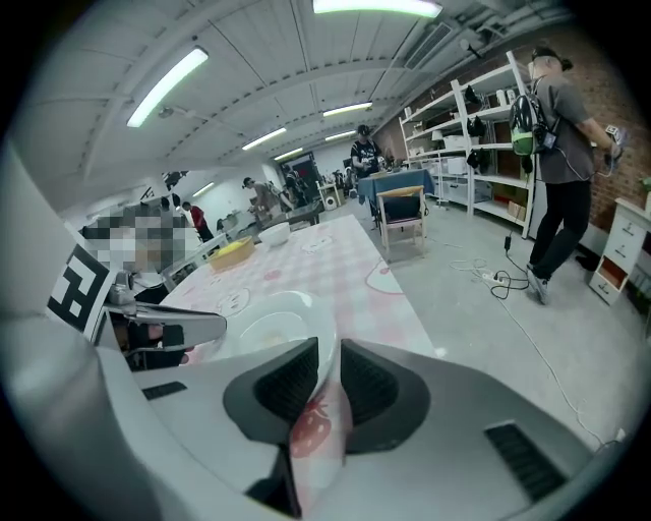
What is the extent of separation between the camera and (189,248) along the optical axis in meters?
1.394

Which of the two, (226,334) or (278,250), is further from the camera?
(278,250)

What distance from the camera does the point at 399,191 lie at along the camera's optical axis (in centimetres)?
109.4

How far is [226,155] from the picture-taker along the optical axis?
3.465m

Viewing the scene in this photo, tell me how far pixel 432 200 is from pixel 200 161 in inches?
229.30

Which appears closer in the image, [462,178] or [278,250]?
[278,250]

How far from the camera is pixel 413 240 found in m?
1.735

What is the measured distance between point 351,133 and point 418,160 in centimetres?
313.4

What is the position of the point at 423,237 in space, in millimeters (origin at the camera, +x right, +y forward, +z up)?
(971, 1426, 255)

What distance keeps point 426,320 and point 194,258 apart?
207.0 centimetres

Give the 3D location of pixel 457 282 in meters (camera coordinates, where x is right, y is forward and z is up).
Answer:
(1.027, 1.020, -0.161)

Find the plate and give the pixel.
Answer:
(265, 328)

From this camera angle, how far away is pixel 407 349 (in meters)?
0.108

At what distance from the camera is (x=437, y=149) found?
2.199 m

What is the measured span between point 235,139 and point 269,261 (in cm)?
474.9

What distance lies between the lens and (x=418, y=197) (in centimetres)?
116.4

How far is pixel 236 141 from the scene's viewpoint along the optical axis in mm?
3116

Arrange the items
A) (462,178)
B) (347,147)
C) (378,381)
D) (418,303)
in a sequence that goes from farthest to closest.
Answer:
(347,147), (462,178), (418,303), (378,381)
